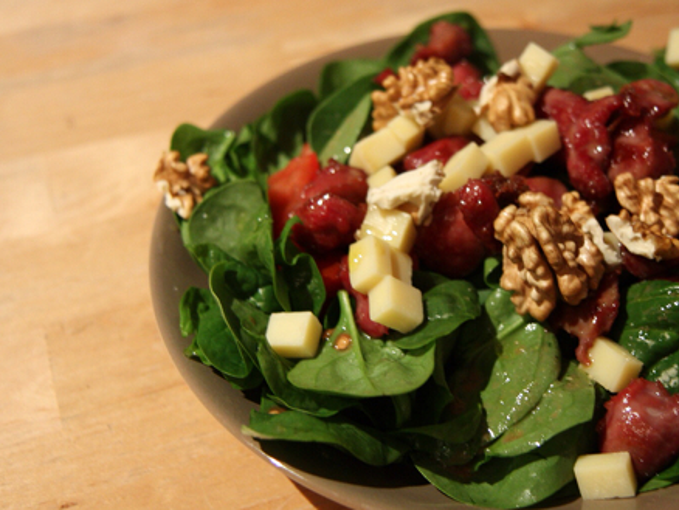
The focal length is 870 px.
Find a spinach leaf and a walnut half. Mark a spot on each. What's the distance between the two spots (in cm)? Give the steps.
Spinach leaf: at (324, 434), depth ≈ 21.8 cm
Walnut half: at (544, 256), depth ≈ 23.8 cm
Gap in the image plane ≈ 7.3 cm
Depth gap = 23.8 - 21.8 = 2.0 cm
Total distance = sqrt(gap in the image plane^2 + depth gap^2) = sqrt(7.3^2 + 2.0^2) = 7.6 cm
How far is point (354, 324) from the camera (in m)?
0.24
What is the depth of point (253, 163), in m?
0.29
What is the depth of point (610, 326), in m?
0.24
